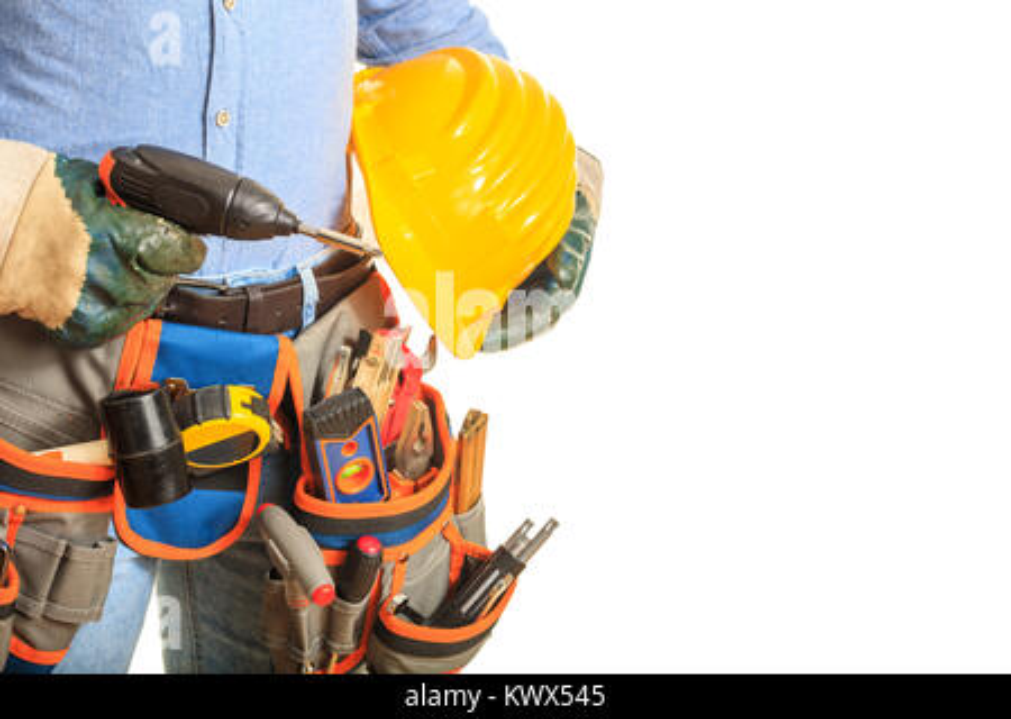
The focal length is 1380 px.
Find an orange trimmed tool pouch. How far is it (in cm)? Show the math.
Location: (403, 576)
Edges: (320, 672), (454, 443)
Size in the image = sqrt((454 - 320)^2 + (672 - 443)^2) = 265 px
Real size: about 25.1 cm
Distance = focal length * real size / size in the image = 1380 * 25.1 / 265 = 130.7 cm
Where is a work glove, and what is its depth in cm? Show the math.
Location: (553, 270)
Edges: (506, 349), (603, 174)
Size in the image = sqrt((603 - 506)^2 + (349 - 174)^2) = 200 px
Real size: about 19.1 cm
Distance = focal length * real size / size in the image = 1380 * 19.1 / 200 = 131.8 cm
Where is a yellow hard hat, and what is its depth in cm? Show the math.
Location: (463, 183)
Edges: (448, 50), (479, 347)
Size in the image = sqrt((479 - 448)^2 + (347 - 50)^2) = 299 px
Real size: about 26.7 cm
Distance = focal length * real size / size in the image = 1380 * 26.7 / 299 = 123.2 cm
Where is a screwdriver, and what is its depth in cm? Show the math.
Location: (205, 198)
Edges: (99, 165), (380, 252)
Size in the image = sqrt((380 - 99)^2 + (252 - 165)^2) = 294 px
Real size: about 21.7 cm
Distance = focal length * real size / size in the image = 1380 * 21.7 / 294 = 101.9 cm
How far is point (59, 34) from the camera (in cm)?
105.4
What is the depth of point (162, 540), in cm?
122.3
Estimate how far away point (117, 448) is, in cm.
111.8
